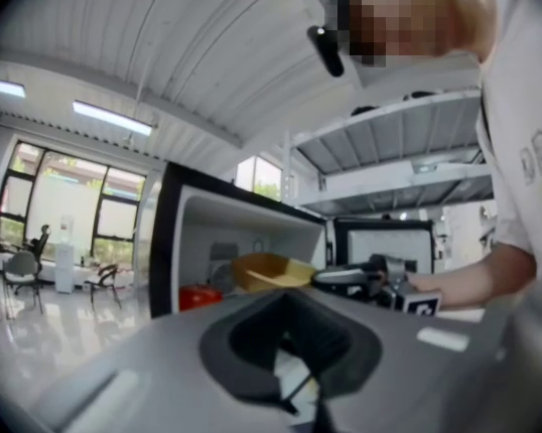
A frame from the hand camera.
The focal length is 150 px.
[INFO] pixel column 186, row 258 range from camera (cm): 31.7
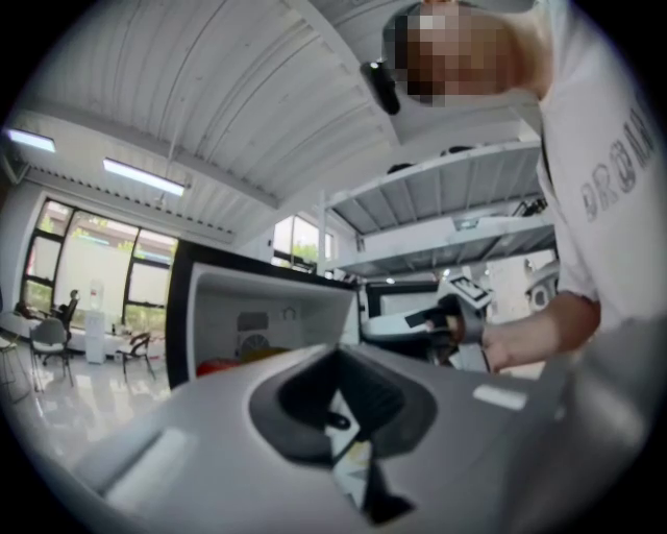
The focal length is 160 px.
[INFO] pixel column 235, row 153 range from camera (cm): 141.4
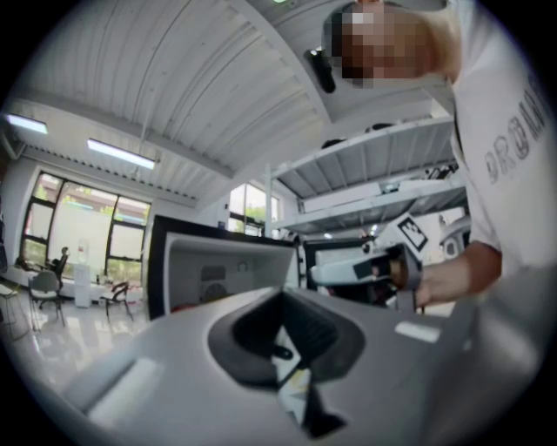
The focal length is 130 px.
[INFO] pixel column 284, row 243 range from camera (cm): 38.5
